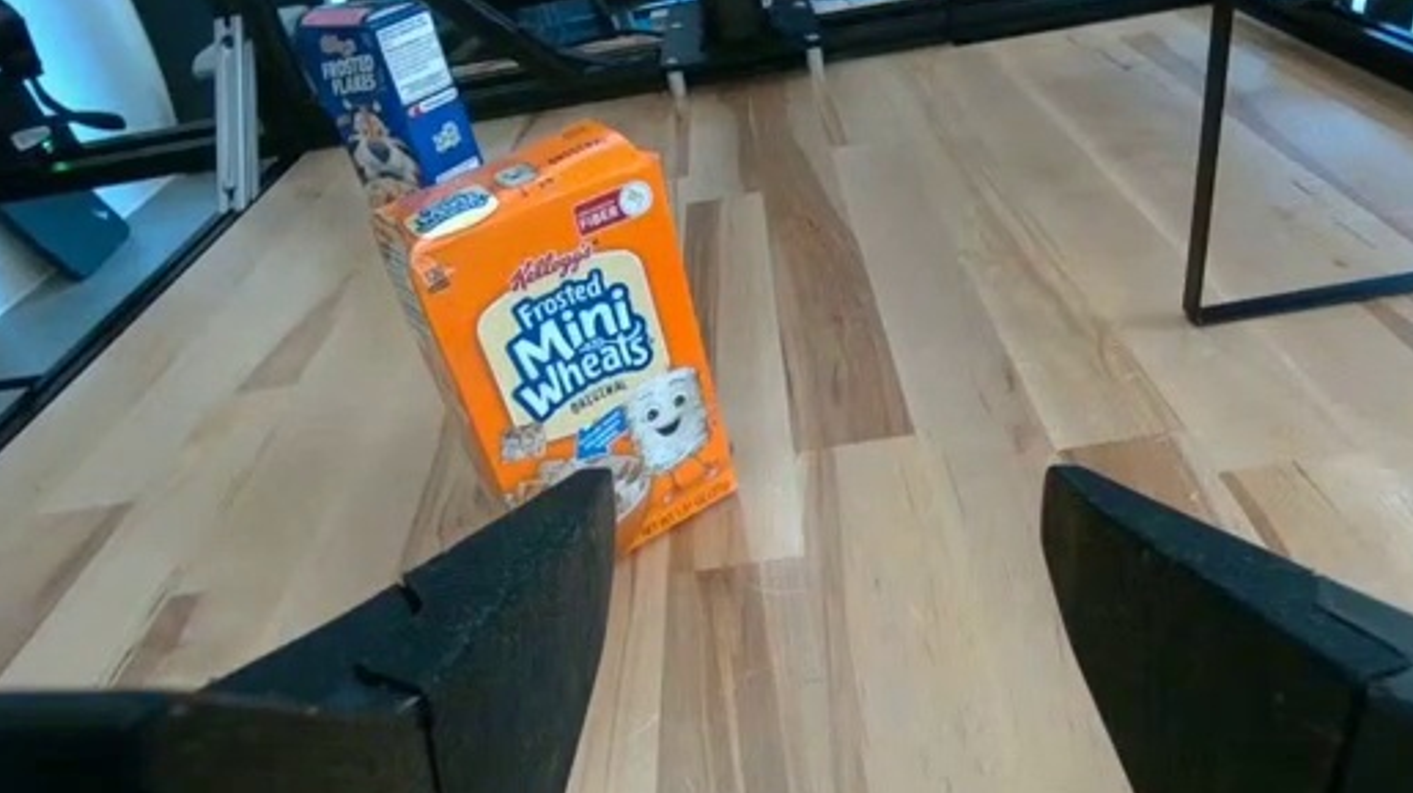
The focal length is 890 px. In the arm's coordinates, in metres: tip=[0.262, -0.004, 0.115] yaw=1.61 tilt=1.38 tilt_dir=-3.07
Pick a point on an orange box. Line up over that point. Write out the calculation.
Orange box: at (533, 262)
Going straight down, the gripper lands: below the picture
Gap right in the picture ≈ -0.073 m
Gap up in the picture ≈ 0.130 m
Picture right, in the arm's axes = (cos(yaw), sin(yaw)) = (cos(1.61), sin(1.61)) = (-0.039, 0.999)
Picture up, in the arm's axes = (-sin(yaw), cos(yaw)) = (-0.999, -0.039)
Move = gap right · picture right + gap up · picture up = -0.073 · (-0.039, 0.999) + 0.130 · (-0.999, -0.039) = (-0.127, -0.078) m
New position = tip + move = (0.262, -0.004) + (-0.127, -0.078) = (0.135, -0.082) m
Distance to move = √((-0.127)² + (-0.078)²) = 0.149 m
Lined up already (within 0.02 m)? 0.149 ≥ 0.02, so no
